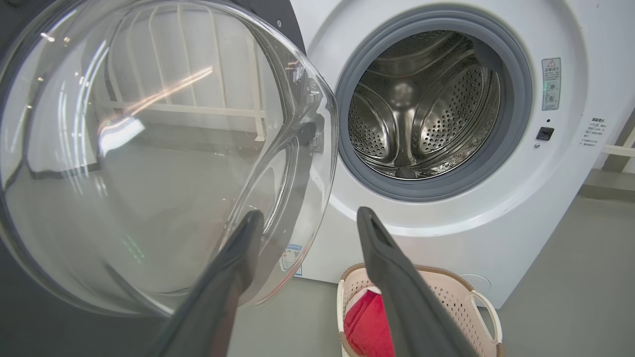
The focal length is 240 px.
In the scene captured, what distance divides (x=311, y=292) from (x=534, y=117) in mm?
575

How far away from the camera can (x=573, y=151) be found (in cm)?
37.9

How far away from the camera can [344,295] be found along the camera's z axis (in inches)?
19.16

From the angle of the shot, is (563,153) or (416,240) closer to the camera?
(563,153)

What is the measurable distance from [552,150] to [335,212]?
0.403m

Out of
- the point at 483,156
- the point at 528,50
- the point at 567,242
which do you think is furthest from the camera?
the point at 567,242

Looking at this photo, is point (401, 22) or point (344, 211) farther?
point (344, 211)

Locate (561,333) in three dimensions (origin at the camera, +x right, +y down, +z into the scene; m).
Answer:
(0.575, 0.377, 0.530)

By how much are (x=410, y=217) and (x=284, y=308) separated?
0.352 m

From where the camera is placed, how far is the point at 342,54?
0.397 m

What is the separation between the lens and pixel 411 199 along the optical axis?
49.9cm

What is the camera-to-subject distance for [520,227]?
0.459m

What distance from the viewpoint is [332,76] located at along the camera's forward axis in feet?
1.365

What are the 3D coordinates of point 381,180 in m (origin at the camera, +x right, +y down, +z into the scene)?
(0.133, 0.015, 0.497)

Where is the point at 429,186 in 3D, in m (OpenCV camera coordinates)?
(0.228, 0.026, 0.490)

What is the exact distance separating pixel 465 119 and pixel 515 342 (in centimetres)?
56.3

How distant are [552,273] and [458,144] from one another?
1.565 feet

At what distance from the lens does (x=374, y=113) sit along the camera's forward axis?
0.740m

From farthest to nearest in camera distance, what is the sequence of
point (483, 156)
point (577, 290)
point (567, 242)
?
point (567, 242), point (577, 290), point (483, 156)

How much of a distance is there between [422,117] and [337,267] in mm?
488

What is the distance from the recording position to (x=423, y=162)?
0.764 m

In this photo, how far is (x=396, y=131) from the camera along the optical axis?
2.464 ft
